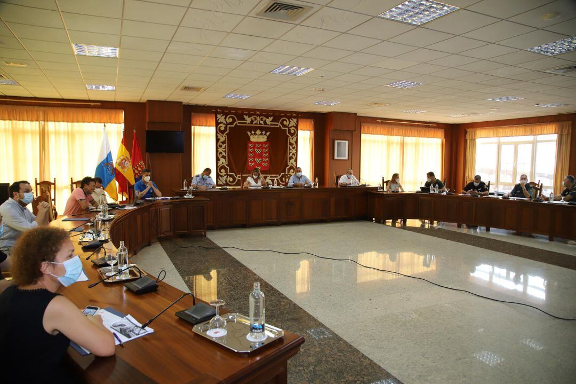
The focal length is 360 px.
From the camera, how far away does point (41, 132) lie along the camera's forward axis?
8703 millimetres

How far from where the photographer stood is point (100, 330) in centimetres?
140

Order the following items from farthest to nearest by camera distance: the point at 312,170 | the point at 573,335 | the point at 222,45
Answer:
the point at 312,170, the point at 222,45, the point at 573,335

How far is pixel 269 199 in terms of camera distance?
8453mm

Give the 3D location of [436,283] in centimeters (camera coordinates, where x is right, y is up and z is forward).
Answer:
(189, -117, 453)

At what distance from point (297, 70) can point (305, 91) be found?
172cm

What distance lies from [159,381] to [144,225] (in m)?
5.19

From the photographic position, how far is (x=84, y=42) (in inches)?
179

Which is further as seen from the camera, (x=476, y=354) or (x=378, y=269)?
(x=378, y=269)

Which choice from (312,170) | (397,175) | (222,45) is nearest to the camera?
(222,45)

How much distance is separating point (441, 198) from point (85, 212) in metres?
7.83

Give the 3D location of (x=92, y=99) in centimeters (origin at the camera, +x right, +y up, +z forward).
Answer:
(-493, 232, 893)

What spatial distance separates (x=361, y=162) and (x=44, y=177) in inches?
370

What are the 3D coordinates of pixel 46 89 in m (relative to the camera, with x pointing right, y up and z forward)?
(-5.16, 2.19, 7.59)

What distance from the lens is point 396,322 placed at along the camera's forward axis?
3422mm

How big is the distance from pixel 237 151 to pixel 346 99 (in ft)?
11.6

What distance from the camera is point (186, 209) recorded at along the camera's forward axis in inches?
278

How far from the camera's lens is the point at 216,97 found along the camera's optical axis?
8.61m

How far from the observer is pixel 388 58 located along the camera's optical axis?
5.23 meters

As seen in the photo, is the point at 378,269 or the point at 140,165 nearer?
the point at 378,269

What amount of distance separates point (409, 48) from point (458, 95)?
389cm

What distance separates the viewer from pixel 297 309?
3693 millimetres

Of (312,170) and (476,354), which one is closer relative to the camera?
(476,354)
